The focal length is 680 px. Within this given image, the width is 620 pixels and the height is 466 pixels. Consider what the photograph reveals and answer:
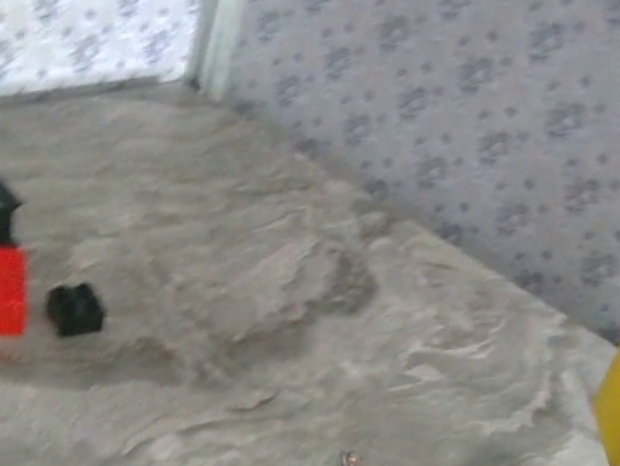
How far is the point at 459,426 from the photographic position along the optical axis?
51.9 cm

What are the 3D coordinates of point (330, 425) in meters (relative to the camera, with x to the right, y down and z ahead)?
(0.015, 0.138, 0.481)

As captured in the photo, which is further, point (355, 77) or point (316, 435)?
point (355, 77)

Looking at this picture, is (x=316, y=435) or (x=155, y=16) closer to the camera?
(x=316, y=435)

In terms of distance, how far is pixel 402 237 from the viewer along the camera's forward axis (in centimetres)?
75.2

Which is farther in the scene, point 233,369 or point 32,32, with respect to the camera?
point 32,32

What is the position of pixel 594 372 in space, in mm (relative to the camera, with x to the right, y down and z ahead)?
(277, 136, 643)

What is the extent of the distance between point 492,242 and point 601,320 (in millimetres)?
158

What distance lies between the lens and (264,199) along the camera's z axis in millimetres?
730

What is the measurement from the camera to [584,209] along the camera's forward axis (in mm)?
762

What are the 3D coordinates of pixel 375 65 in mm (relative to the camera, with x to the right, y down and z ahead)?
(83, -208, 862)

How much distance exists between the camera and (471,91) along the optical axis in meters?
0.802

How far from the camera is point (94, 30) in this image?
0.819 meters

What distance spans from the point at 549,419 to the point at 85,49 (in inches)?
25.59

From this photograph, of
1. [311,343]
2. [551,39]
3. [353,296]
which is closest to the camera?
[311,343]

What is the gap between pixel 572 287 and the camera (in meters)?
0.790

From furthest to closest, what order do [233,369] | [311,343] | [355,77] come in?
[355,77] → [311,343] → [233,369]

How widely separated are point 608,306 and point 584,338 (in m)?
0.105

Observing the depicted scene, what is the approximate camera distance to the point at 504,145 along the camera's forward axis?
2.609ft

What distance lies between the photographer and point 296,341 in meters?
0.547

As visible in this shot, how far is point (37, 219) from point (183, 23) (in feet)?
1.465

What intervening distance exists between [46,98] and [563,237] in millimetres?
612

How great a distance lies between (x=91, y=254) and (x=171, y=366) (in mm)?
136
